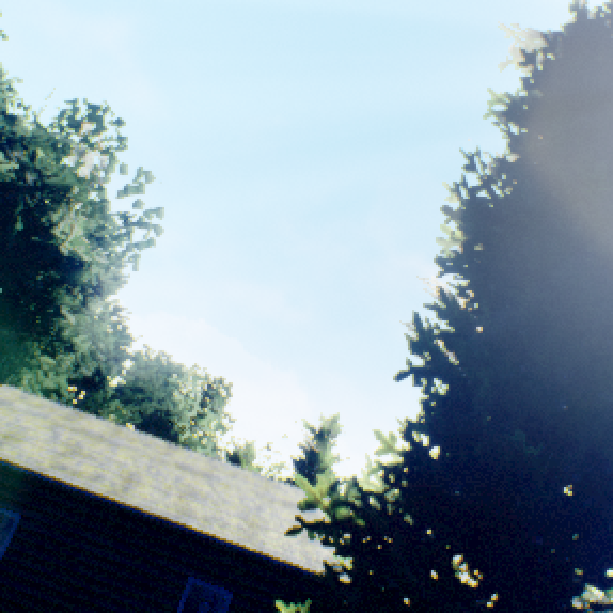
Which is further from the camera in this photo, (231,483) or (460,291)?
(231,483)

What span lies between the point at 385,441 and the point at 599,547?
4650 mm

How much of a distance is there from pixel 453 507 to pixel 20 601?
31.3ft

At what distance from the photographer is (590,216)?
527 inches

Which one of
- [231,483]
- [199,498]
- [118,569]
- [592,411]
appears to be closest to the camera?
[592,411]

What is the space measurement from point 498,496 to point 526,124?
897 centimetres

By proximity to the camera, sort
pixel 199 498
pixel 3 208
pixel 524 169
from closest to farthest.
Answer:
pixel 524 169
pixel 199 498
pixel 3 208

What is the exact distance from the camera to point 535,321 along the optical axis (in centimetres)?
1234

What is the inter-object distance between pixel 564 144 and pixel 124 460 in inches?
506

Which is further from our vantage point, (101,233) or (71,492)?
(101,233)

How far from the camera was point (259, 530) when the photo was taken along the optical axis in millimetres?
15827

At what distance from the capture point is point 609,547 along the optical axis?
37.5 feet

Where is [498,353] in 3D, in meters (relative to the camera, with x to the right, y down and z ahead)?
(3.42, 0.79, 12.30)

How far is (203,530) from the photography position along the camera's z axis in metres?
14.5

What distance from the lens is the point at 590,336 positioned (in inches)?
512

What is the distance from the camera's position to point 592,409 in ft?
35.7

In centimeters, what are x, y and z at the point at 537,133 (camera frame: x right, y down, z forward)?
(556, -422, 1629)

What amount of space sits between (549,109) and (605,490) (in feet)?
27.3

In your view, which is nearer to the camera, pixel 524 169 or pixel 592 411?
pixel 592 411

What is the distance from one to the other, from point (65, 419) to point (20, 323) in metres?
12.9

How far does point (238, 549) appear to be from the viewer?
577 inches

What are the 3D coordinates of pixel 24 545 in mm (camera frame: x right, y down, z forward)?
(-6194, 5187, 15345)

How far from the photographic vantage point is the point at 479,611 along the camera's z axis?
42.2ft
